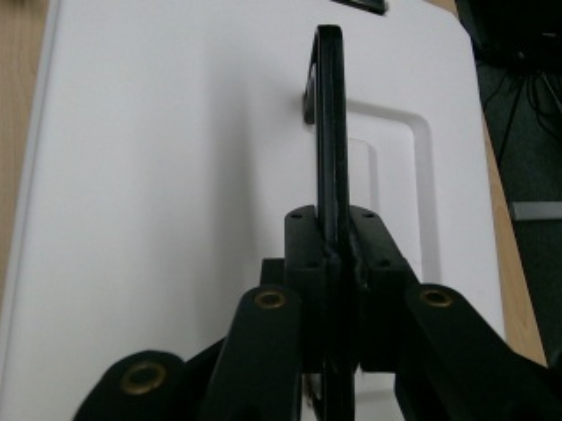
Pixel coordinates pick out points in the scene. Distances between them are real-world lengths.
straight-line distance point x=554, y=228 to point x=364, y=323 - 1.60 m.
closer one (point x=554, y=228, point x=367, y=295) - Point x=367, y=295.
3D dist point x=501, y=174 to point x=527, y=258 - 0.30 m.
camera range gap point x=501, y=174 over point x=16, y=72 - 1.01 m.
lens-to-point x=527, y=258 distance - 1.27 m.
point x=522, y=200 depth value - 1.32 m.
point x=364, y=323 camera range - 0.08 m.
